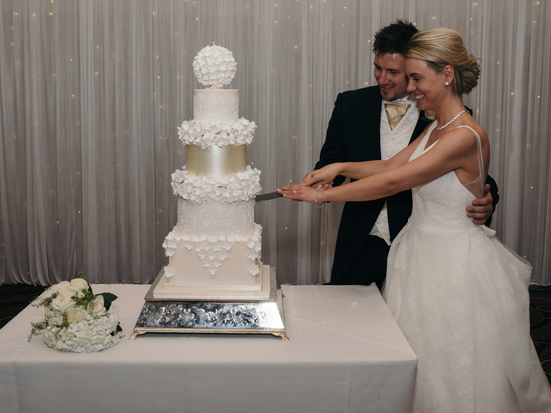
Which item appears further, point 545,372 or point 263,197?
point 545,372

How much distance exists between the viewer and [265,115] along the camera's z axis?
4.37 meters

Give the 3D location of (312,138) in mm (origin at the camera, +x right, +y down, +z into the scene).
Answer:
(343, -632, 4434)

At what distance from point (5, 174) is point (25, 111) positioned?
0.61 meters

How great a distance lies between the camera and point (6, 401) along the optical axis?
1681mm

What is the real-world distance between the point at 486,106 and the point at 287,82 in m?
1.86

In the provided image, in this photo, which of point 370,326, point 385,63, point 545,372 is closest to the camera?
point 370,326

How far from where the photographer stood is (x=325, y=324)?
1997 millimetres

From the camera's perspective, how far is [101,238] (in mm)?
4519

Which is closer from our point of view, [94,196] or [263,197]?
[263,197]

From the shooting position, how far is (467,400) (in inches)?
73.0

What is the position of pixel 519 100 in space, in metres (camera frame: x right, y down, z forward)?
(2.24, -0.97, 4.42)

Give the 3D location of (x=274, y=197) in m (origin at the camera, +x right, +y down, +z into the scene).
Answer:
(0.00, -0.04, 2.21)

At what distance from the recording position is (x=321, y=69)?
14.2ft

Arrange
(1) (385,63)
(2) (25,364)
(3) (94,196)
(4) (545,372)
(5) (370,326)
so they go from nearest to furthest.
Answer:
(2) (25,364) < (5) (370,326) < (1) (385,63) < (4) (545,372) < (3) (94,196)

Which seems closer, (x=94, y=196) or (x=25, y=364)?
(x=25, y=364)

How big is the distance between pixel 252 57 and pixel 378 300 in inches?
110

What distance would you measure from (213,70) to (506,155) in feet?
11.6

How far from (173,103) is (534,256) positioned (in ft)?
12.2

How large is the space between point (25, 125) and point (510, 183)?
454 centimetres

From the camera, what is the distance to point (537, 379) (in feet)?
6.72

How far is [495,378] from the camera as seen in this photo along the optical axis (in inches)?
75.1

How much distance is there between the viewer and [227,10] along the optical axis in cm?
425
